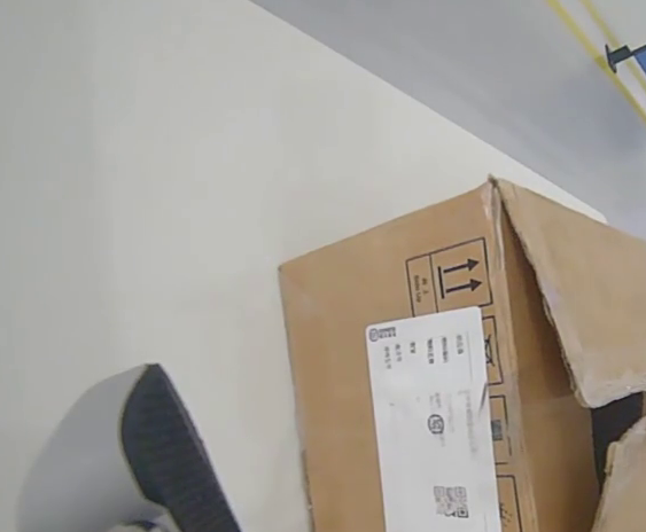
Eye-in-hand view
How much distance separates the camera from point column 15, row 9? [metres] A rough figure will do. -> Approx. 0.31 m.
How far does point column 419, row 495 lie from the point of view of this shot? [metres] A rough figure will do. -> Approx. 0.28 m.
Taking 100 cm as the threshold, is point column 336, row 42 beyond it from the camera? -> Yes.
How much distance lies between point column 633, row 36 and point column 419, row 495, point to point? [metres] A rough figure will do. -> Approx. 3.49 m.
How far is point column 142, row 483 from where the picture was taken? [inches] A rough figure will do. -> Approx. 4 in.
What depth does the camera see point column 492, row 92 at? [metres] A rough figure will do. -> Approx. 2.03 m.
